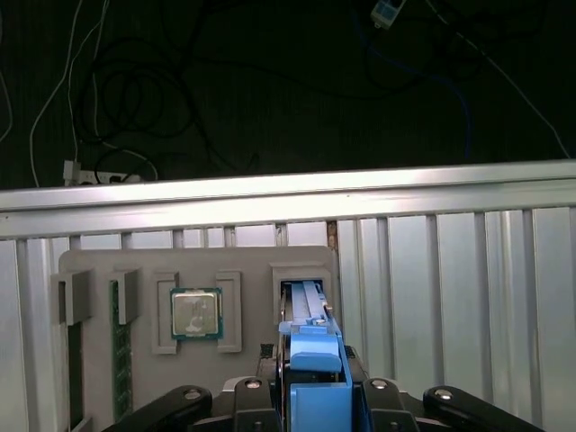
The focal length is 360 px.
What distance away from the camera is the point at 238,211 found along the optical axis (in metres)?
0.279

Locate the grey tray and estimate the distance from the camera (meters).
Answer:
(235, 264), 0.271 meters

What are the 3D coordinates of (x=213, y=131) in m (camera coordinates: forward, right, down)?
(1.109, -0.232, -0.277)

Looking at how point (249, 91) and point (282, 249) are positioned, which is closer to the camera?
point (282, 249)

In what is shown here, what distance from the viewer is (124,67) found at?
3.619 ft

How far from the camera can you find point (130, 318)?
0.256 meters

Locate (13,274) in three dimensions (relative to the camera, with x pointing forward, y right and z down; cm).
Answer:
(27.1, -21.2, 4.1)

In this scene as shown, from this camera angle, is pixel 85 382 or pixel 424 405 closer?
pixel 424 405

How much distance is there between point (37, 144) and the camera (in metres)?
1.108

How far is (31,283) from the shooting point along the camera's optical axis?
0.893ft

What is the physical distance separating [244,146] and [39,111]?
657mm

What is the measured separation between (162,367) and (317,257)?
0.145 metres

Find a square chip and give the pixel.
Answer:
[194,313]

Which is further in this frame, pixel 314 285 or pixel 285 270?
pixel 285 270

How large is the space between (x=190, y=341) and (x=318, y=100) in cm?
98.6

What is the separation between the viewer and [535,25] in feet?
3.758

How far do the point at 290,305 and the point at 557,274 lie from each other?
0.781 feet

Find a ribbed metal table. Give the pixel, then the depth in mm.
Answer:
(450, 296), 287 mm

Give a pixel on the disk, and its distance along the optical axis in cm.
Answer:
(310, 335), 13.8 cm

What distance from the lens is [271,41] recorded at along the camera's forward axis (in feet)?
3.635

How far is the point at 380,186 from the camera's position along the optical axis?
0.924 ft
